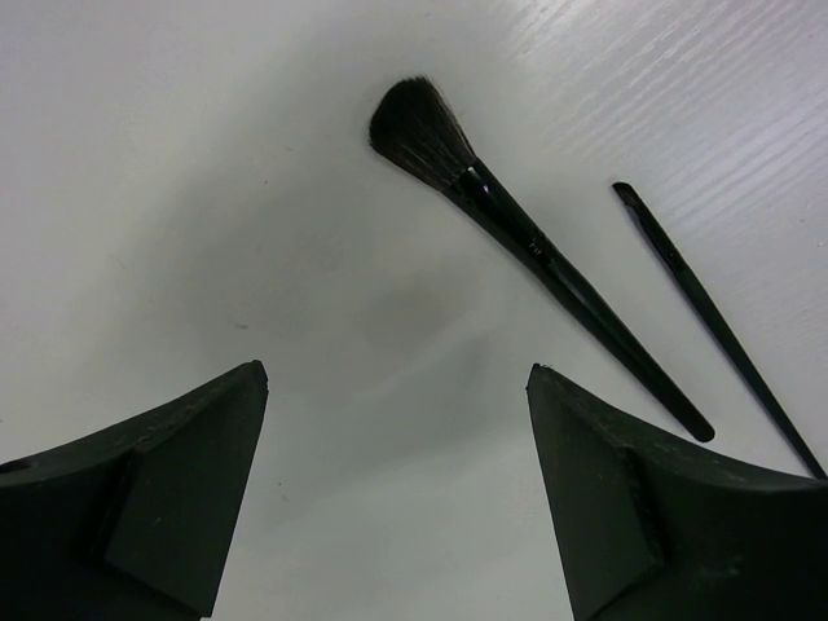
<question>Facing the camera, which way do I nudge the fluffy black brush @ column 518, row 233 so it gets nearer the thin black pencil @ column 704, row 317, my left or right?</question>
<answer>Left.</answer>
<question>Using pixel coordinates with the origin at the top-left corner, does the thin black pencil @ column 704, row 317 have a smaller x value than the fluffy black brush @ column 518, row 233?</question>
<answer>No.</answer>
